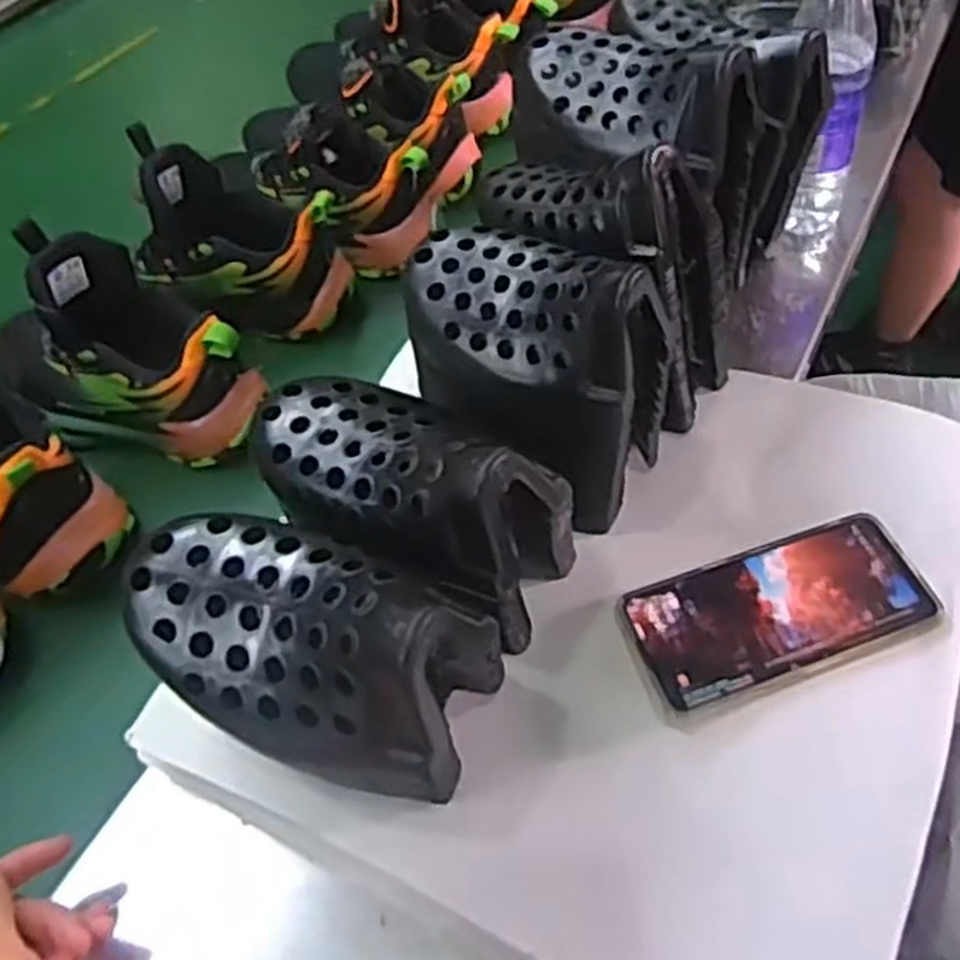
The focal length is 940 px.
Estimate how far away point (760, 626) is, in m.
0.494
